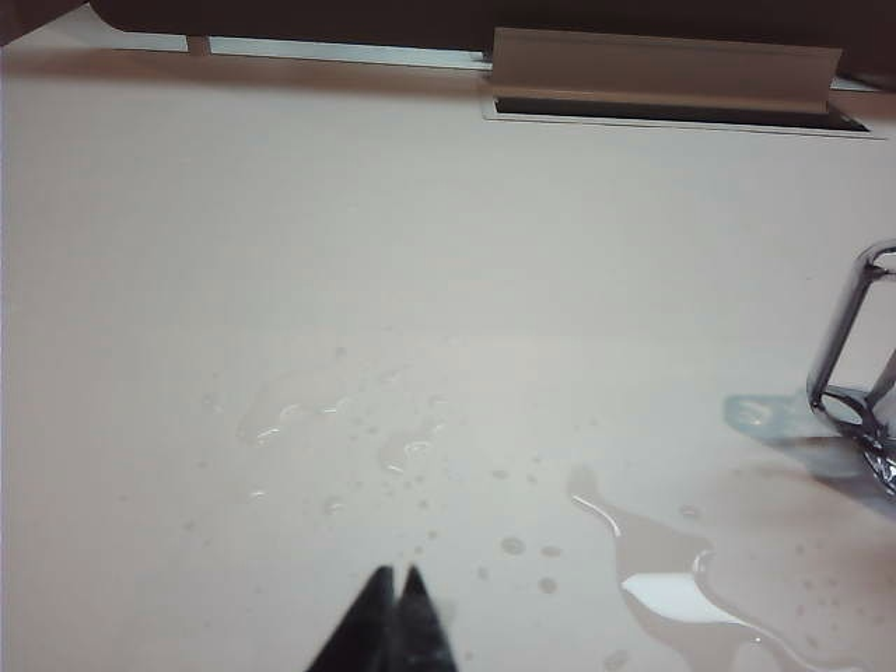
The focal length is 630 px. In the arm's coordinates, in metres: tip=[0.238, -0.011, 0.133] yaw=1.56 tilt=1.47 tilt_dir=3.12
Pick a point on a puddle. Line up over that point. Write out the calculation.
Puddle: at (672, 590)
Where the gripper would land: below the image
Error right in the image ~ 0.091 m
Error up in the image ~ 0.082 m
Image right, in the arm's axes = (cos(yaw), sin(yaw)) = (cos(1.56), sin(1.56)) = (0.011, 1.000)
Image up, in the arm's axes = (-sin(yaw), cos(yaw)) = (-1.000, 0.011)
Move = error right * image right + error up * image up = 0.091 * (0.011, 1.000) + 0.082 * (-1.000, 0.011) = (-0.081, 0.092) m
Target = tip + move = (0.238, -0.011) + (-0.081, 0.092) = (0.157, 0.081) m
Length of the move = sqrt((-0.081)**2 + 0.092**2) = 0.123 m
Already lined up (within 0.02 m)? 0.123 >= 0.02, so no
